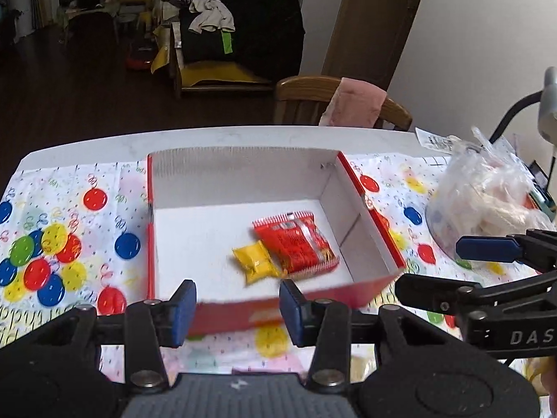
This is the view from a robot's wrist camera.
Is the red snack packet @ x=293, y=244's width bigger than 7 inches? Answer in JSON.

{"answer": false}

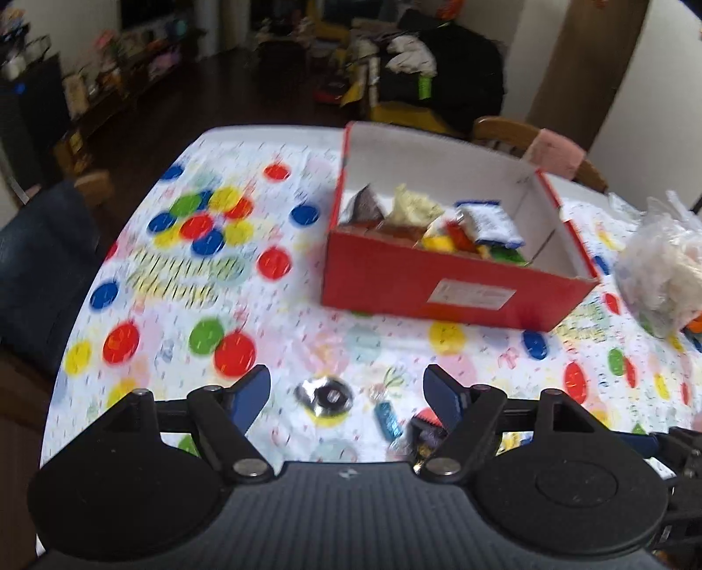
Is the round silver-black snack @ x=325, y=396's width bigger than 2.9 inches? Answer in JSON.

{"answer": false}

